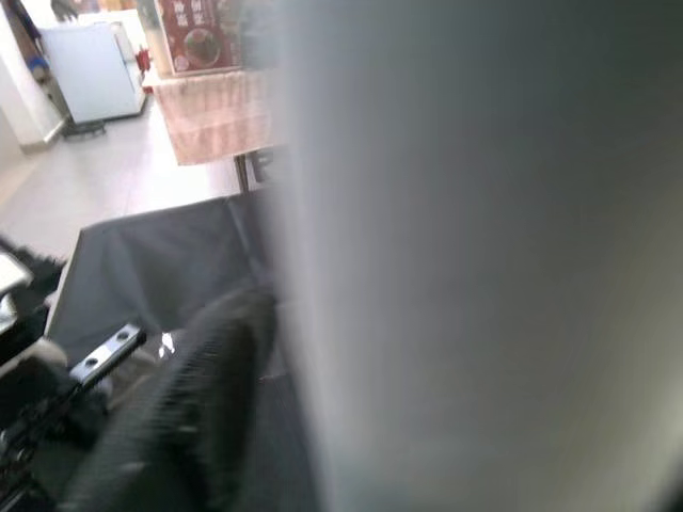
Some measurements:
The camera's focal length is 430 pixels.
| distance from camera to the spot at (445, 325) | 0.060 meters |
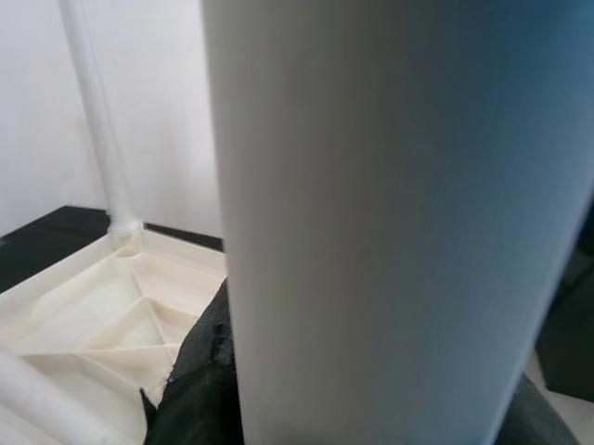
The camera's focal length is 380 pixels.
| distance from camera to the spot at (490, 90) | 0.042 meters |
